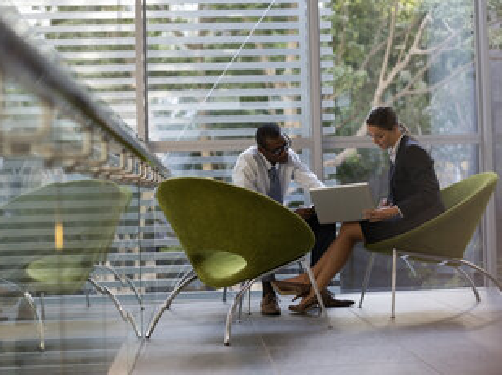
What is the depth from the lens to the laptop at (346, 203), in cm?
562.1
